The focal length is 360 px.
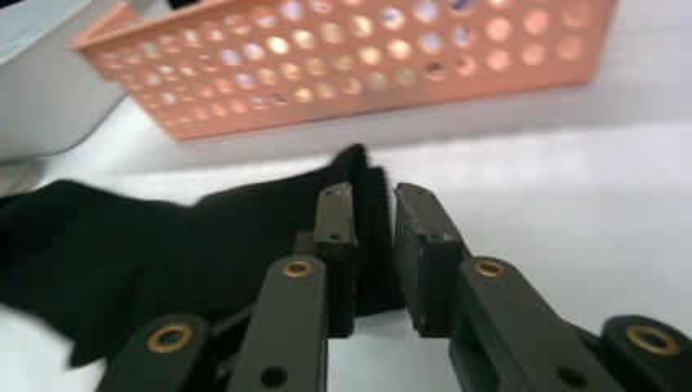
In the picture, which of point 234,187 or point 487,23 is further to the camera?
point 234,187

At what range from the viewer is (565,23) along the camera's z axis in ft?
0.492

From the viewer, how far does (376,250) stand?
12.9 cm

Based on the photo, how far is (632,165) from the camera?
5.36 inches

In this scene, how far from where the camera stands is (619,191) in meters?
0.131

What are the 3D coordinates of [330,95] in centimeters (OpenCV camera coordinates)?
(-0.8, -5.7, 20.2)

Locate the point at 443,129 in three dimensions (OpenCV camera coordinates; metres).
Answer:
(0.051, -0.034, 0.183)

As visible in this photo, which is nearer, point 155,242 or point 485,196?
point 485,196

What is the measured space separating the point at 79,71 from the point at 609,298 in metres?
0.401

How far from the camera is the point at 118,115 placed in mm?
334

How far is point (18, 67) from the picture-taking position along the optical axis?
0.270 metres

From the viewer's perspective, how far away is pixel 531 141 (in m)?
0.159

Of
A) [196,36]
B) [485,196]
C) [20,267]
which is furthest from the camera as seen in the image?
[20,267]

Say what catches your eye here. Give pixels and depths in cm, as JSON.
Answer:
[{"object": "cuff", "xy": [371, 237], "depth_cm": 13.6}]

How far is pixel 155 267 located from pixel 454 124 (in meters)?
0.165

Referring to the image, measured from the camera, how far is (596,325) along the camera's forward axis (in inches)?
4.21

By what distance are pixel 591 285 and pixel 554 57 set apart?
0.348ft

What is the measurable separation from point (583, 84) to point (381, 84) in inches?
3.89
